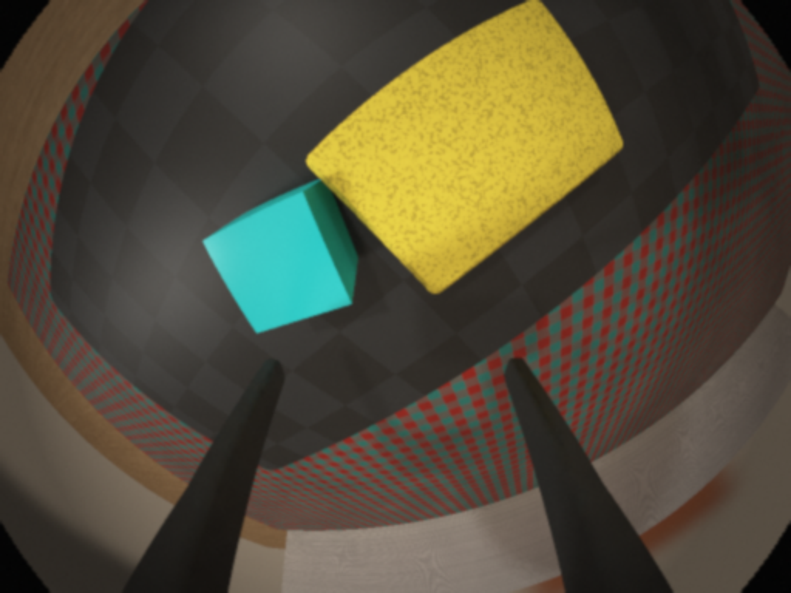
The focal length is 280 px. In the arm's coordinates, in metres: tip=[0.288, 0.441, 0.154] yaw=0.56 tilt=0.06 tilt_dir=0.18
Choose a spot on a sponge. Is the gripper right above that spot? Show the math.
Sponge: pixel (470, 144)
Where the gripper would land: (387, 290)
Error right in the picture ~ 0.026 m
Error up in the picture ~ 0.069 m
Picture right, in the arm's axes = (cos(yaw), sin(yaw)) = (cos(0.56), sin(0.56)) = (0.847, 0.531)
Picture up, in the arm's axes = (-sin(yaw), cos(yaw)) = (-0.531, 0.847)
Move = error right * picture right + error up * picture up = 0.026 * (0.847, 0.531) + 0.069 * (-0.531, 0.847) = (-0.015, 0.072) m
New position = tip + move = (0.288, 0.441) + (-0.015, 0.072) = (0.273, 0.513) m
Length of the move = sqrt((-0.015)**2 + 0.072**2) = 0.074 m
Lined up (within 0.02 m)? 0.074 >= 0.02, so no
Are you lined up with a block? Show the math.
Block: pixel (288, 258)
Where the gripper would land: (387, 290)
Error right in the picture ~ -0.033 m
Error up in the picture ~ 0.035 m
Picture right, in the arm's axes = (cos(yaw), sin(yaw)) = (cos(0.56), sin(0.56)) = (0.847, 0.531)
Picture up, in the arm's axes = (-sin(yaw), cos(yaw)) = (-0.531, 0.847)
Move = error right * picture right + error up * picture up = -0.033 * (0.847, 0.531) + 0.035 * (-0.531, 0.847) = (-0.047, 0.012) m
New position = tip + move = (0.288, 0.441) + (-0.047, 0.012) = (0.241, 0.453) m
Length of the move = sqrt((-0.047)**2 + 0.012**2) = 0.049 m
Lined up (within 0.02 m)? 0.049 >= 0.02, so no
